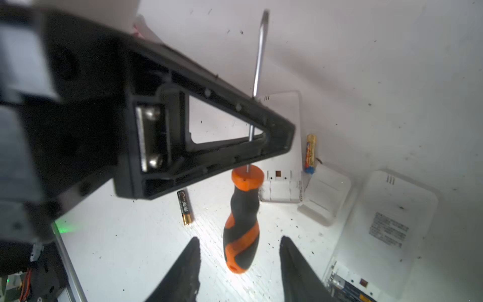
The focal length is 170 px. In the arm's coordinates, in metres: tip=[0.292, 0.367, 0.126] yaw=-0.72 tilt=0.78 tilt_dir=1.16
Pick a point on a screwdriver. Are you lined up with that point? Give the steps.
Screwdriver: pixel (243, 224)
Going straight down, the gripper lands at: (245, 239)
Offset right in the image ≈ -0.002 m
Offset up in the image ≈ 0.008 m
Image right, in the arm's axes = (cos(yaw), sin(yaw)) = (cos(-0.72), sin(-0.72)) = (0.752, -0.659)
Image up, in the arm's axes = (-sin(yaw), cos(yaw)) = (0.659, 0.752)
Move = offset right × image right + offset up × image up = -0.002 × (0.752, -0.659) + 0.008 × (0.659, 0.752) = (0.004, 0.007) m
Goal = tip + move = (0.292, 0.367) + (0.004, 0.007) = (0.296, 0.374) m
Length of the move = √(0.004² + 0.007²) = 0.008 m
Lined up (within 0.02 m)? 0.008 < 0.02, so yes
